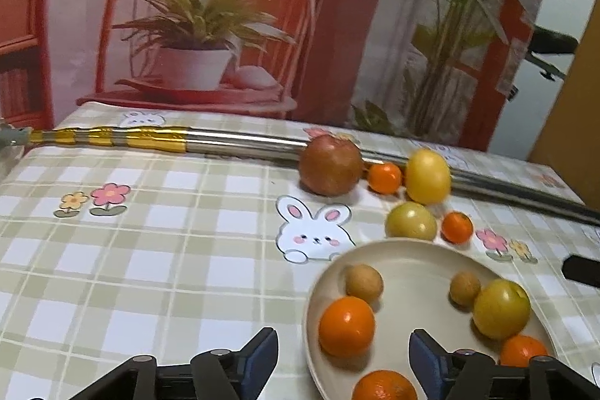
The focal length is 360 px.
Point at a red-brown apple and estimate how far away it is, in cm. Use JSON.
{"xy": [330, 166], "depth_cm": 32.0}
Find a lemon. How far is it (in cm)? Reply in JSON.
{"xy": [428, 176], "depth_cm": 35.0}
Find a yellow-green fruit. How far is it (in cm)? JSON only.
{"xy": [501, 309], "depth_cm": 22.6}
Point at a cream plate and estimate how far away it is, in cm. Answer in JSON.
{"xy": [410, 262], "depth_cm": 28.2}
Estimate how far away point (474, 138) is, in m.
0.771
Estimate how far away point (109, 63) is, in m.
0.475
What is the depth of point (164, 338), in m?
0.193
